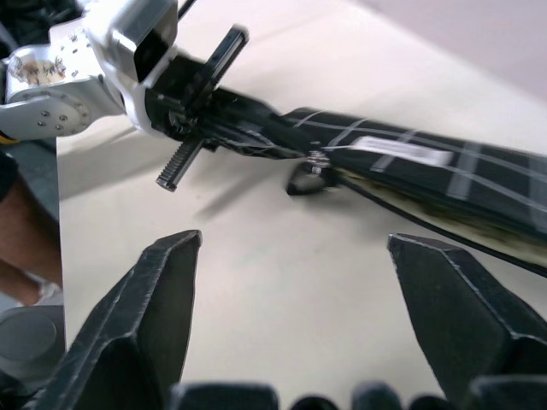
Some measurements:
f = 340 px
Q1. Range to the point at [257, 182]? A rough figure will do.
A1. Around 27 centimetres.

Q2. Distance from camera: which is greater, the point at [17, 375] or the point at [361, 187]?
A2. The point at [17, 375].

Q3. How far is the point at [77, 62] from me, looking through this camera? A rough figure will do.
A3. Around 24 centimetres.

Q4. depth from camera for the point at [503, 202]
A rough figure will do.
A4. Around 16 centimetres.

